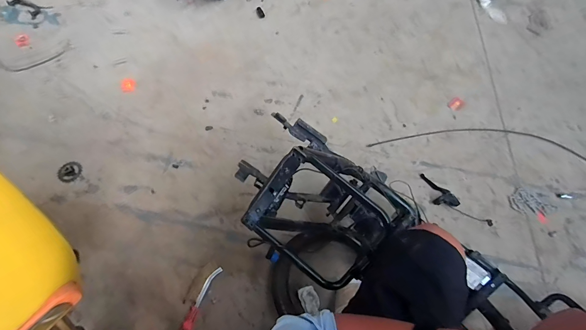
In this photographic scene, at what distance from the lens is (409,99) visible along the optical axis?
1391 millimetres

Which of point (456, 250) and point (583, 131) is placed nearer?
point (456, 250)

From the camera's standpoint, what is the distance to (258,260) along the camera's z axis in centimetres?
104.9

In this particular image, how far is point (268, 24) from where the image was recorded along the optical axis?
1547 mm

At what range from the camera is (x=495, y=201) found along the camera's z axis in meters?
1.200

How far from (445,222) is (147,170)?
1117 millimetres

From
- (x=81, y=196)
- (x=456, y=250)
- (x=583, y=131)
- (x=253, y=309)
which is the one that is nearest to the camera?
(x=456, y=250)

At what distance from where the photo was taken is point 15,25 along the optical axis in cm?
146.2

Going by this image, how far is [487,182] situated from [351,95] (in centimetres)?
64.2

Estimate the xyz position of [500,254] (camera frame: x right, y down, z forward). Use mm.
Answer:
(736, 318, 1127)

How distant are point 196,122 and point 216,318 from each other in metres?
0.722

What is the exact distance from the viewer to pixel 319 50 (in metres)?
1.457

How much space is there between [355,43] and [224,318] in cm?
129.4

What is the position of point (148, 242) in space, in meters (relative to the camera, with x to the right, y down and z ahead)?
(-0.477, 0.254, 1.049)

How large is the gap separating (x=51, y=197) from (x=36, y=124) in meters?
0.313

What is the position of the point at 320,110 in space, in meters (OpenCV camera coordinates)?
(0.117, -0.234, 1.363)

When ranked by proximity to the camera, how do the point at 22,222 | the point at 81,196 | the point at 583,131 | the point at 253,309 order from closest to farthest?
the point at 22,222 < the point at 253,309 < the point at 81,196 < the point at 583,131

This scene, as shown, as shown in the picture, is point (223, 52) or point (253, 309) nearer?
point (253, 309)

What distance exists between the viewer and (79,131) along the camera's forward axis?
4.060 ft

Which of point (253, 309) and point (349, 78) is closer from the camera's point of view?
point (253, 309)

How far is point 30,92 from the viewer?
131.5 cm

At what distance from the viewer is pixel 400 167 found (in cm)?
124.5

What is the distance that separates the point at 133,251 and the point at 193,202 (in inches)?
9.54
